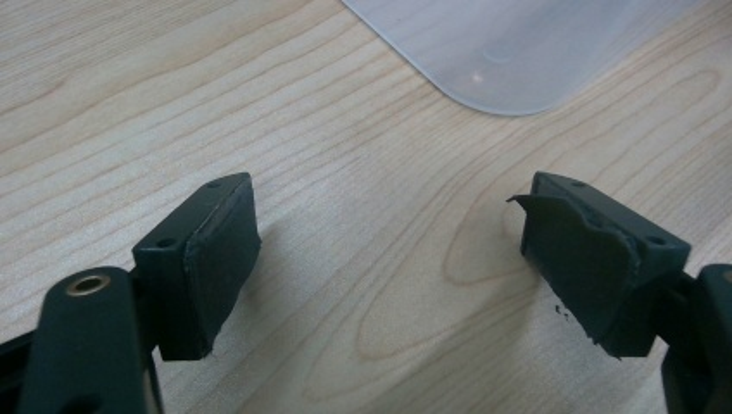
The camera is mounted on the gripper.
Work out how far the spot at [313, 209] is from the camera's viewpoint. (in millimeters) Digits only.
111
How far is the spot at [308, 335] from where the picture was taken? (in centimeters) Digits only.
9.6
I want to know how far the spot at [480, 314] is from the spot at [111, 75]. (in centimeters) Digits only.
14.4
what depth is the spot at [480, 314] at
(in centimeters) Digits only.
9.9
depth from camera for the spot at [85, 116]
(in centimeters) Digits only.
12.2
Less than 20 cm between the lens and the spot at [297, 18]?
Yes
